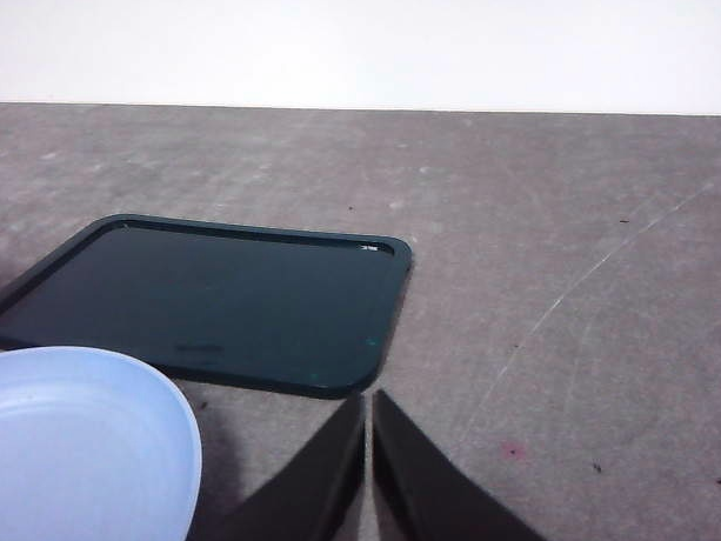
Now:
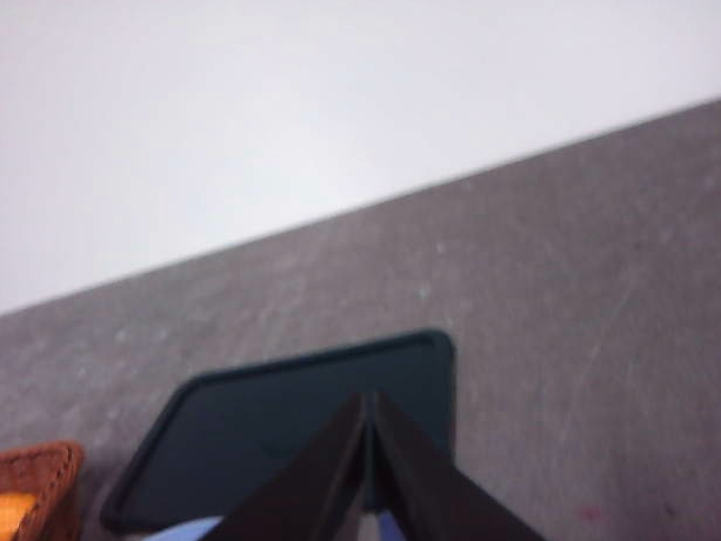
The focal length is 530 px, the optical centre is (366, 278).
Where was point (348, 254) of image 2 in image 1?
[324, 149]
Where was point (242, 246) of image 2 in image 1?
[211, 110]
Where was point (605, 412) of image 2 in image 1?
[552, 360]
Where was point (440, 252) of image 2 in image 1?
[422, 173]
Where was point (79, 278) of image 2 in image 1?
[19, 88]
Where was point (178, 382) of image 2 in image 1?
[99, 216]
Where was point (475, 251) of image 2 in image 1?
[459, 182]
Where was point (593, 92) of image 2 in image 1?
[622, 67]
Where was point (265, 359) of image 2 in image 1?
[204, 220]
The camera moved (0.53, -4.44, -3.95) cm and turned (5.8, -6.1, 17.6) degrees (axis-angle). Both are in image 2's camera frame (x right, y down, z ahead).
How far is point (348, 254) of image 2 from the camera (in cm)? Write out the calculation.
Match in image 1: (324, 149)
Lens distortion: small
With the camera's turn undone = (324, 149) rotated by (-5.8, 6.1, -17.6) degrees = (352, 214)
Disparity in y = 214 - 254 = -40 px
Pixels from centre = 214 - 278 = -64 px
Depth = (focal length · move down - pixels from centre · move ahead) / disparity = (530 · (-4.44) - (-64) · (-3.95)) / (-40) = (-2353.2 - 252.8) / (-40) = -2606 / (-40) = 65.2 cm
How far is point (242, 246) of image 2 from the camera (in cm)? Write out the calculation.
Match in image 1: (211, 110)
Lens distortion: small
With the camera's turn undone = (211, 110) rotated by (-5.8, 6.1, -17.6) degrees = (239, 214)
Disparity in y = 214 - 246 = -32 px
Pixels from centre = 214 - 278 = -64 px
Depth = (focal length · move down - pixels from centre · move ahead) / disparity = (530 · (-4.44) - (-64) · (-3.95)) / (-32) = (-2353.2 - 252.8) / (-32) = -2606 / (-32) = 81.4 cm
